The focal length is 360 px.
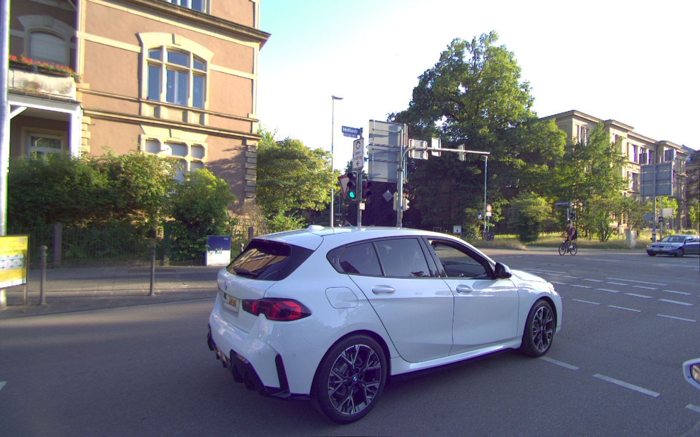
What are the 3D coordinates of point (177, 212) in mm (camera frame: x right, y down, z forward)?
(-6000, -285, 12247)

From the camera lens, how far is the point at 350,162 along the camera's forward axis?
36.4 ft

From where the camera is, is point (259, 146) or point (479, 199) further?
point (479, 199)

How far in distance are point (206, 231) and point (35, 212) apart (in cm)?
490

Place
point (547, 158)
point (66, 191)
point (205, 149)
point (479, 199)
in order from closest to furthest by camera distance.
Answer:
point (66, 191) < point (205, 149) < point (479, 199) < point (547, 158)

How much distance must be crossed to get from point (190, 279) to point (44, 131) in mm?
11732

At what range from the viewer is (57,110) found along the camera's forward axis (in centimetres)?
1414

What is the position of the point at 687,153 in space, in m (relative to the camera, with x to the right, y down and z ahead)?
(69.60, -13.52, 74.60)

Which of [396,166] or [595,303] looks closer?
[595,303]

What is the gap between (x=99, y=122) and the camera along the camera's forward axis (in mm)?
14965

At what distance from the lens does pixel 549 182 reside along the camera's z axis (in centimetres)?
4204

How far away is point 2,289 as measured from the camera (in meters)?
6.35

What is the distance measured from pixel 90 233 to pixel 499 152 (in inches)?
1597

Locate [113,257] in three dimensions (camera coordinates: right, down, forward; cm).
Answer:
(-761, 110, 1142)

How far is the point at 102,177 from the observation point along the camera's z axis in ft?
39.2

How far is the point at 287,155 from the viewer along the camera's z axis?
18997 millimetres

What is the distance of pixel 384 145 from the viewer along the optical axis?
1789 cm

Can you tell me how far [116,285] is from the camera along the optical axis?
827 centimetres

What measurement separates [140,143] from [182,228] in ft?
18.9

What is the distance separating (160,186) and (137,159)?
49.3 inches

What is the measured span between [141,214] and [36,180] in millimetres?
4780

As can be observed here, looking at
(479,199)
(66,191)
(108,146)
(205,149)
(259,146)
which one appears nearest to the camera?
(66,191)

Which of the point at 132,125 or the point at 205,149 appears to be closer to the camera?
the point at 132,125
